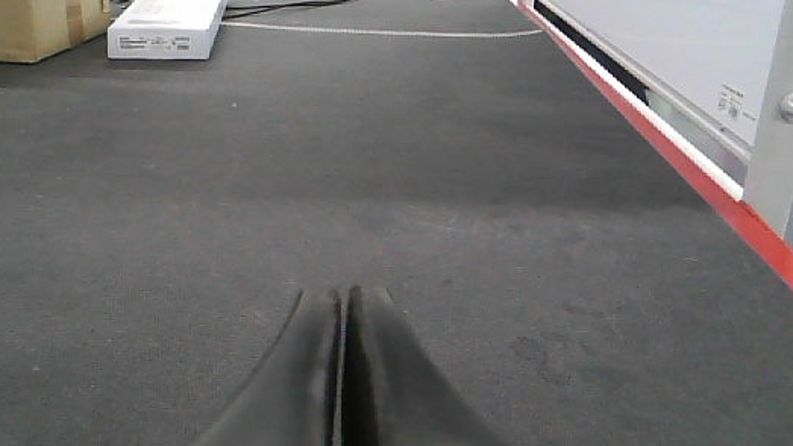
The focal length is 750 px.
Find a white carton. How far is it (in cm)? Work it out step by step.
Pixel: (172, 23)
Endpoints: (120, 15), (222, 15)
Size in the image = 222 - 120 = 102 px
True size ~ 14.9 cm
Depth = focal length * true size / size in the image = 750 * 14.9 / 102 = 109.6 cm
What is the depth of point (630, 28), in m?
1.010
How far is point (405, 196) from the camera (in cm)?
63.0
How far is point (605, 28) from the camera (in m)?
1.123
